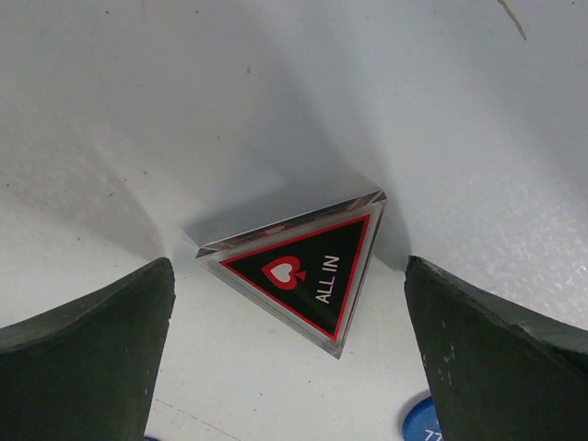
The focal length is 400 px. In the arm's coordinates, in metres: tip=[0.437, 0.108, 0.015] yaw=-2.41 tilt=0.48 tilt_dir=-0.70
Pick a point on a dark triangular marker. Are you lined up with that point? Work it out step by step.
Dark triangular marker: at (294, 263)
Where the gripper would land: (289, 266)
Gap right in the picture ≈ 0.002 m
Gap up in the picture ≈ 0.004 m
Picture right, in the arm's axes = (cos(yaw), sin(yaw)) = (cos(-2.41), sin(-2.41)) = (-0.744, -0.668)
Picture up, in the arm's axes = (-sin(yaw), cos(yaw)) = (0.668, -0.744)
Move = gap right × picture right + gap up × picture up = 0.002 × (-0.744, -0.668) + 0.004 × (0.668, -0.744) = (0.001, -0.004) m
Target = tip + move = (0.437, 0.108) + (0.001, -0.004) = (0.438, 0.104) m
Distance to move = √(0.001² + (-0.004)²) = 0.004 m
Lined up (within 0.02 m)? 0.004 < 0.02, so yes
